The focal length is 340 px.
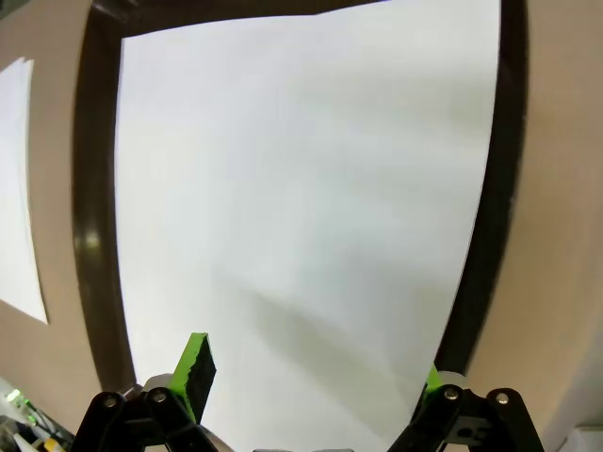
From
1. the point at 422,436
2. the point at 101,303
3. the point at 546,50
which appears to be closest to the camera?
the point at 422,436

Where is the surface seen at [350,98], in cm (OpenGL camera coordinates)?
(2.6, 7.5, -17.2)

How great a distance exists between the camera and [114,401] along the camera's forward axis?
0.08 m

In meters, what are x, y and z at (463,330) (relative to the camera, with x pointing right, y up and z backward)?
(0.093, -0.055, -0.177)

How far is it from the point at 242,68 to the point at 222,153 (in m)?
0.05

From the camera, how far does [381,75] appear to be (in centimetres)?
16.6

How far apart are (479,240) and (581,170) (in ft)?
0.28

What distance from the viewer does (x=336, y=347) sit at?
0.21m

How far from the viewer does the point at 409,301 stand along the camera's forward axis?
18.8cm

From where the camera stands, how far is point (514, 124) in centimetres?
14.7

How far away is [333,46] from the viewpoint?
168 mm

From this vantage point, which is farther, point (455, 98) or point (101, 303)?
point (101, 303)

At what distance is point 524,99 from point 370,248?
12.0 cm

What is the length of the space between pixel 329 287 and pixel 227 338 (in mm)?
86

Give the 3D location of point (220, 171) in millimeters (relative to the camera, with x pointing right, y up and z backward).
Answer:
(-51, 40, -202)

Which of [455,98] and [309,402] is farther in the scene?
[309,402]

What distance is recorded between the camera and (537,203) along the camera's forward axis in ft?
0.54

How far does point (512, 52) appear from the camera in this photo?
13.7 cm

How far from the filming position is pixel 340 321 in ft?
0.67

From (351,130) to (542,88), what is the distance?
11.8 cm

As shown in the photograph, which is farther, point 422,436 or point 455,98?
point 455,98

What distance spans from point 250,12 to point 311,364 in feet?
0.75

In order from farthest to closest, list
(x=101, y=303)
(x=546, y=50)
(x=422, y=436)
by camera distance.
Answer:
(x=101, y=303), (x=546, y=50), (x=422, y=436)
